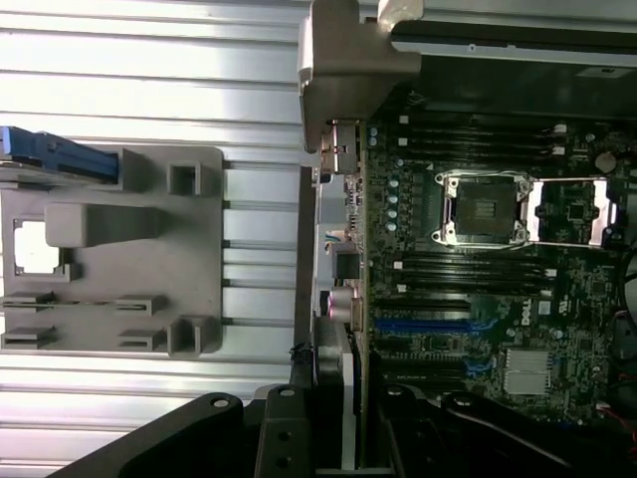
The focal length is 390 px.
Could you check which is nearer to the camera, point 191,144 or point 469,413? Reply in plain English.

The nearer to the camera, of point 191,144 and point 469,413, is point 469,413.

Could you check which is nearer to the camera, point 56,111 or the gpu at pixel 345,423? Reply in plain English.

The nearer to the camera, of point 56,111 and the gpu at pixel 345,423, is the gpu at pixel 345,423.

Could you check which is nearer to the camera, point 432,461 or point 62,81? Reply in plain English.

The nearer to the camera, of point 432,461 and point 62,81, is point 432,461.

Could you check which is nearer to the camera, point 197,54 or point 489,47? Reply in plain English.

The nearer to the camera, of point 197,54 and point 489,47, is point 489,47.

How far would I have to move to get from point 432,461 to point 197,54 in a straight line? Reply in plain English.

The real-world distance between point 432,461 and point 197,54 is approximately 40.7 centimetres.

